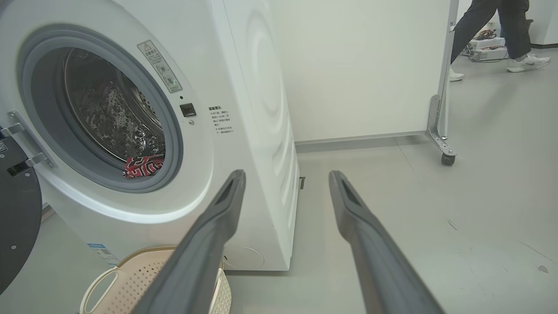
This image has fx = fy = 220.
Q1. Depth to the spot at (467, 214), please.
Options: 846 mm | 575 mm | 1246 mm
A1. 575 mm

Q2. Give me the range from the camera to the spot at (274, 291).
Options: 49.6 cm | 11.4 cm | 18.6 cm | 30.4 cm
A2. 49.6 cm

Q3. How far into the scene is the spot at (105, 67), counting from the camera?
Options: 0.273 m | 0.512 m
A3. 0.512 m

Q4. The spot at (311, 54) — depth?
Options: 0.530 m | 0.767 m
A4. 0.767 m

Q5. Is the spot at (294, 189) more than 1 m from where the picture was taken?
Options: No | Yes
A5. No

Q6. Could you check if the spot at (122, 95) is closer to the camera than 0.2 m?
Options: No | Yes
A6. No

